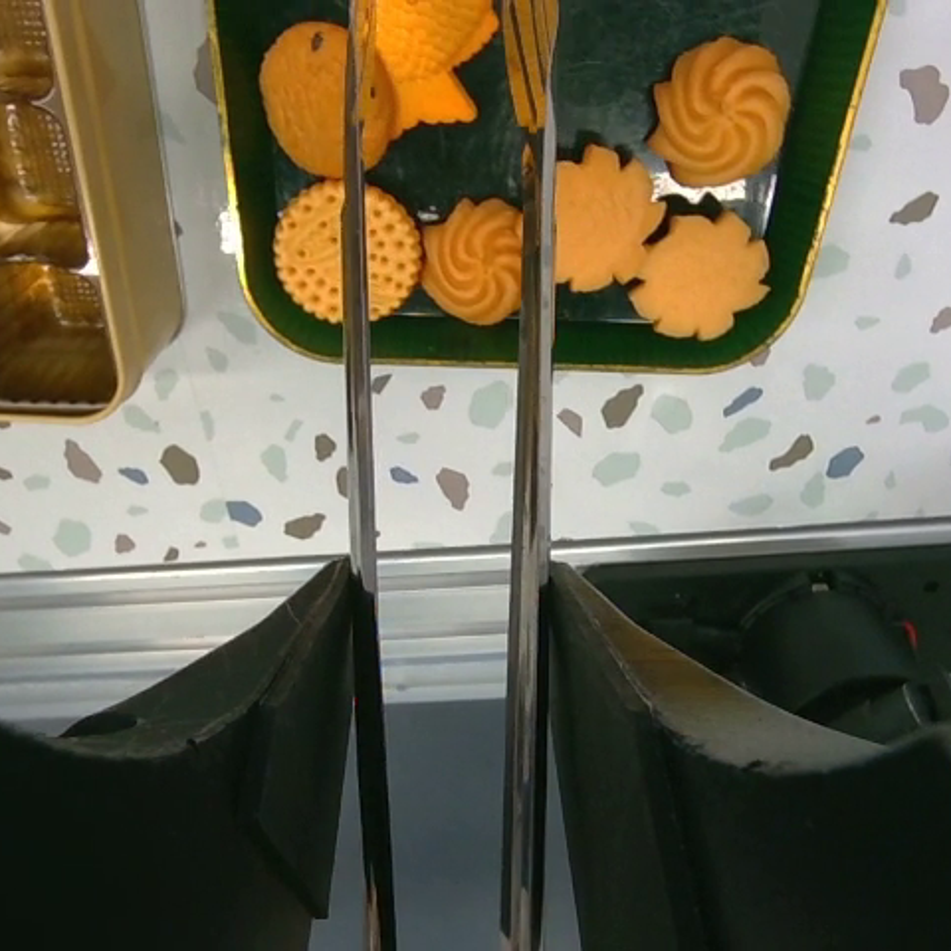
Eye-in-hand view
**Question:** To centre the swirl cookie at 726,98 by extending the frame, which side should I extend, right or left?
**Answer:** Right.

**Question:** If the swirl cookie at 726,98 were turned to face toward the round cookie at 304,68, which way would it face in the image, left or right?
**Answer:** Left.

